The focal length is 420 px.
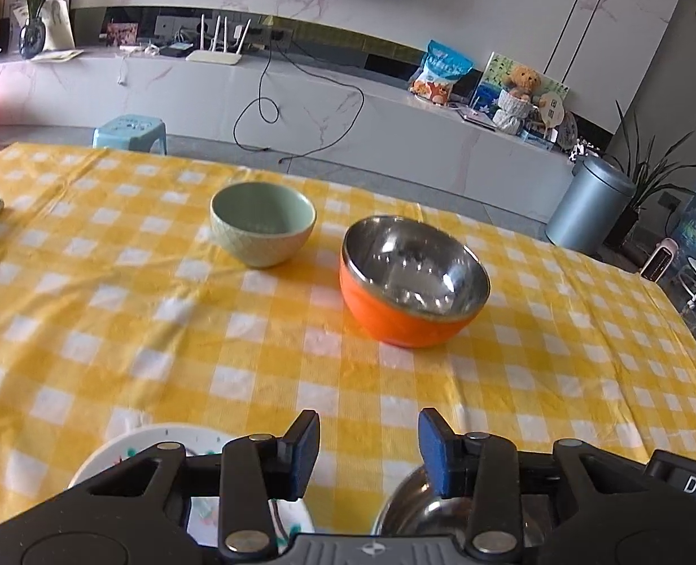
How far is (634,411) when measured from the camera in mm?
355

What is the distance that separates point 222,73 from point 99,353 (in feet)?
4.253

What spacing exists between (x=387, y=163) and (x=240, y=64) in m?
0.646

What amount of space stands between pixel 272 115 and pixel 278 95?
77 millimetres

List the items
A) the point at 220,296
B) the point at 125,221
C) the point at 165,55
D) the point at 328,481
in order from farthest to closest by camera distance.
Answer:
1. the point at 165,55
2. the point at 125,221
3. the point at 220,296
4. the point at 328,481

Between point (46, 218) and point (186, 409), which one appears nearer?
point (186, 409)

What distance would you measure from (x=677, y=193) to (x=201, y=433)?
2.545 meters

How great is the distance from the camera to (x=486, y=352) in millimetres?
367

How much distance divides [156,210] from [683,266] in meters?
2.283

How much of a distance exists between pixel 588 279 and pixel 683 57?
1800 millimetres

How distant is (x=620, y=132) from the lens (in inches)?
62.68

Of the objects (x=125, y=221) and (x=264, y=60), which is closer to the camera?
(x=125, y=221)

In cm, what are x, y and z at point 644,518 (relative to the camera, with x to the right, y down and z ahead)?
(5.2, 4.0, 5.1)

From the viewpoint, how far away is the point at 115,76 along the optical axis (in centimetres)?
123.8

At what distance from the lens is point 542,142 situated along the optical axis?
1.520 meters

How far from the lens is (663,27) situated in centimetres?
122.3

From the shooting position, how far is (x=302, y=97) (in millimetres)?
1350

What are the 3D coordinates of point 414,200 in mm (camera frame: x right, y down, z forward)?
(231, -291, 1456)

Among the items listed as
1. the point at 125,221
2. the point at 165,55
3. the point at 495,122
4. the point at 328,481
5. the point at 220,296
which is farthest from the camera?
the point at 495,122

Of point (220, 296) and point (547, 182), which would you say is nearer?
point (220, 296)

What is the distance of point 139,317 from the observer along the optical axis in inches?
11.76

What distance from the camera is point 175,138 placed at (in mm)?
1392

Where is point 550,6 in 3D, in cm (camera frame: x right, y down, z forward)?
(77.5, -113.0, 127.4)
